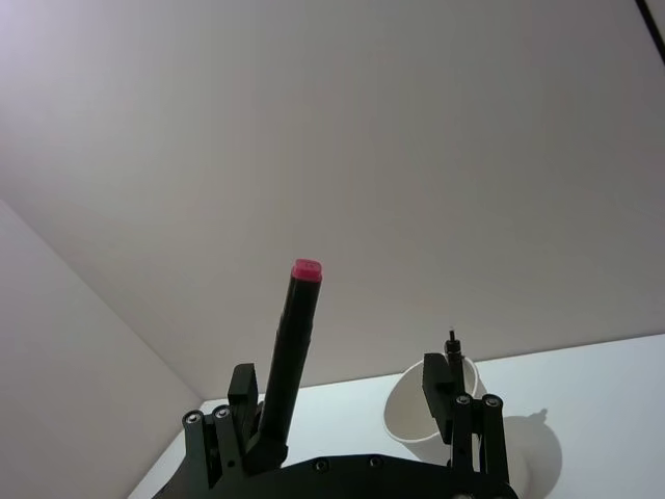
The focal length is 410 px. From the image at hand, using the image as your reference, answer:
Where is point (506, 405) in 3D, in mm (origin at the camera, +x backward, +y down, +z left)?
(-421, 162, -184)

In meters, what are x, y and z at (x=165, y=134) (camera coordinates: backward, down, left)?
(-0.494, -0.140, 0.198)

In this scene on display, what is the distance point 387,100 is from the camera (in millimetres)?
352

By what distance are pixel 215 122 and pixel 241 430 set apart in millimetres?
377

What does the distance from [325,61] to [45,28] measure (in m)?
0.358

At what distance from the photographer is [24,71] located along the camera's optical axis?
0.529 metres

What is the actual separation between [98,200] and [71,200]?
79 millimetres

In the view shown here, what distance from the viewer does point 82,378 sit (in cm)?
73.7

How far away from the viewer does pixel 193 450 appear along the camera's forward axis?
0.141 meters

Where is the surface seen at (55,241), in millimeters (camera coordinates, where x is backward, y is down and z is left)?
(-823, -17, 555)

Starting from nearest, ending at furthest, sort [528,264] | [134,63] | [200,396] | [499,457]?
[499,457]
[528,264]
[134,63]
[200,396]

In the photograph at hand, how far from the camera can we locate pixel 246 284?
0.615m

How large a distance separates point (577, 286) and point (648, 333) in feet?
0.251

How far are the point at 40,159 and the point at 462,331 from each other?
683mm

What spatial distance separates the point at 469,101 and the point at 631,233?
0.170m

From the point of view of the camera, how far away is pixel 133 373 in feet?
2.642

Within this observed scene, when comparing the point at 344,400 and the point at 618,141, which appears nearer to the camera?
the point at 618,141

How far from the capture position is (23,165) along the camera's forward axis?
0.681m

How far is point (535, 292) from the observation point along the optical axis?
15.87 inches

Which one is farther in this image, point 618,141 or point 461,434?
point 618,141

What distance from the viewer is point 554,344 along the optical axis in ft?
1.415

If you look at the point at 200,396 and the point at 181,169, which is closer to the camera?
the point at 181,169

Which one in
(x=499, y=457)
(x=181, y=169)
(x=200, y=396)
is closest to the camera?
(x=499, y=457)
